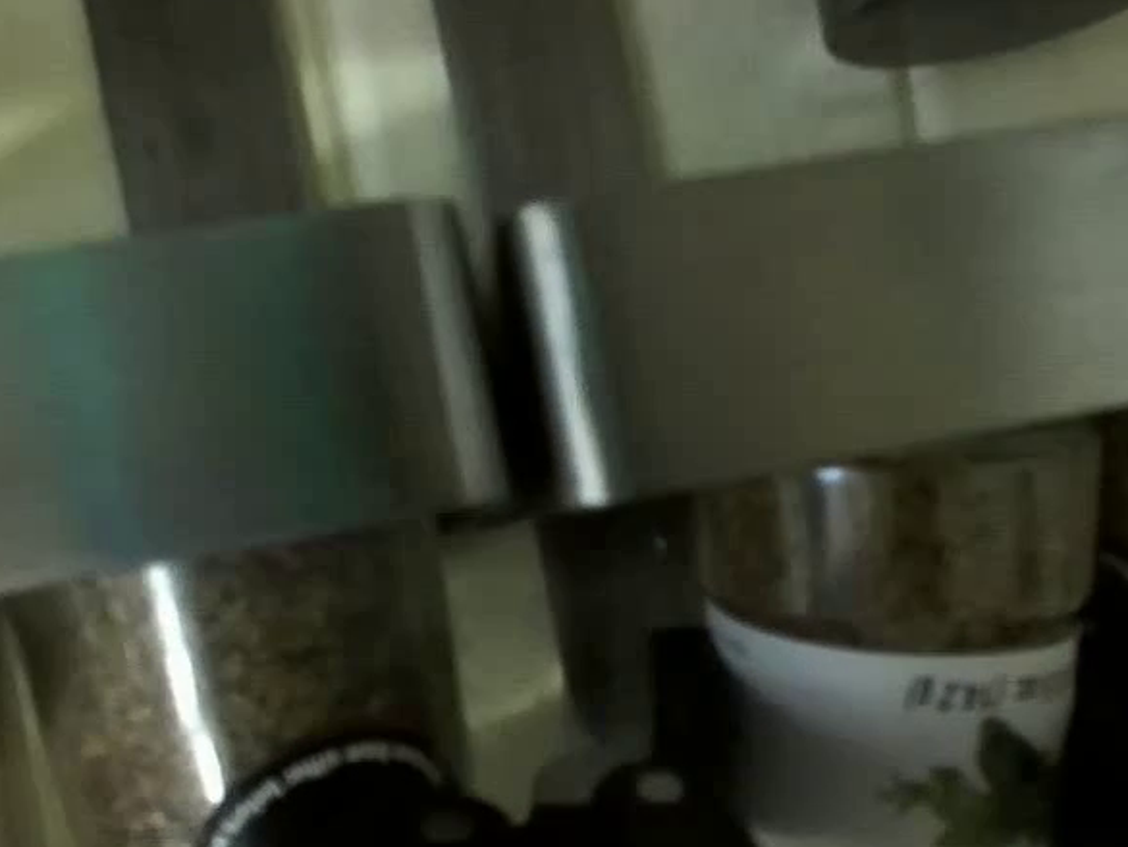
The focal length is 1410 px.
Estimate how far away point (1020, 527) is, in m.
0.136
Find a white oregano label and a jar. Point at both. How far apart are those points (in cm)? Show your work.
White oregano label: at (901, 745), depth ≈ 13.8 cm
Jar: at (891, 568), depth ≈ 13.5 cm
Gap in the image plane ≈ 1.7 cm
Depth gap = 13.8 - 13.5 = 0.3 cm
Distance = sqrt(gap in the image plane^2 + depth gap^2) = sqrt(1.7^2 + 0.3^2) = 1.7 cm
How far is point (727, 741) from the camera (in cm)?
14.3
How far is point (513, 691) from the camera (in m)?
0.198
